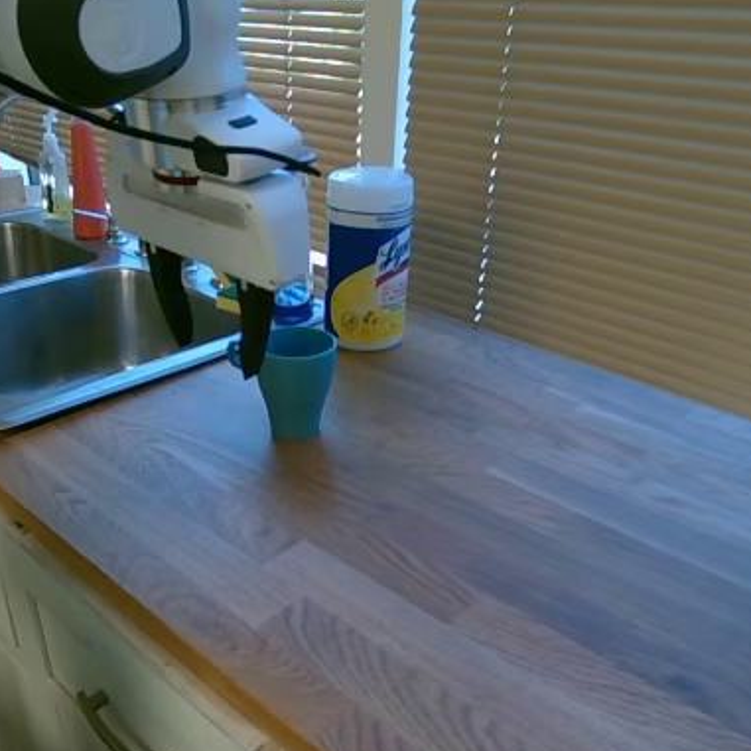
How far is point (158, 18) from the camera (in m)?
0.439
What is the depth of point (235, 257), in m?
0.563
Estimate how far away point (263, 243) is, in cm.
53.1
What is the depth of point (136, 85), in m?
0.452
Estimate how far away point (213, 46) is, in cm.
49.6
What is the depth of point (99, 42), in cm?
42.2
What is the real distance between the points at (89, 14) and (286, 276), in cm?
19.9
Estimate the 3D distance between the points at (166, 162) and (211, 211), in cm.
4.8
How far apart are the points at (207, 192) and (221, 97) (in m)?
0.062
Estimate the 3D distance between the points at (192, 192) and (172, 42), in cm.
12.4
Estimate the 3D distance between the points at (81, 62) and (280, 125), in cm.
14.9
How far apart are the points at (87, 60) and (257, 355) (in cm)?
26.1
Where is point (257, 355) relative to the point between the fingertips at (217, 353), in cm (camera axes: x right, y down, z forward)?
3.7, 0.7, -3.8
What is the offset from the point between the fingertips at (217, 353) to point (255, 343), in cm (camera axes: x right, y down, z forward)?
3.6, -0.1, -4.9
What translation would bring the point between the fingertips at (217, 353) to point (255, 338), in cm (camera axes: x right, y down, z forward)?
3.6, -0.5, -5.4
